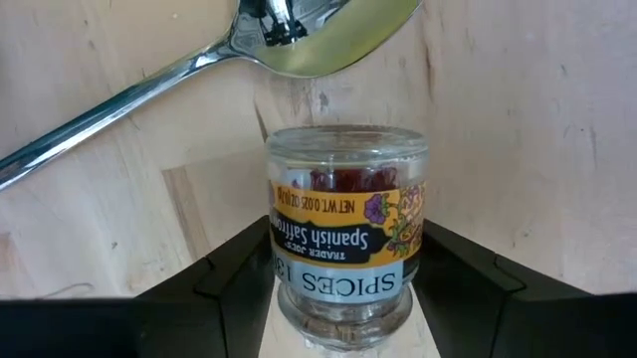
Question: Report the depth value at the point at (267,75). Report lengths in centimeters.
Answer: 10.6 centimeters.

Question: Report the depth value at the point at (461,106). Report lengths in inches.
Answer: 3.8 inches.

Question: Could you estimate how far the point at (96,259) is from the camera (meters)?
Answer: 0.142 meters.

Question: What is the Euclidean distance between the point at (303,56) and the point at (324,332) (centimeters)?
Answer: 7.3 centimeters.

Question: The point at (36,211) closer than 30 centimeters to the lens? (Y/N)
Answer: Y.

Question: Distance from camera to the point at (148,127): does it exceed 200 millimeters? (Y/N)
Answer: N.

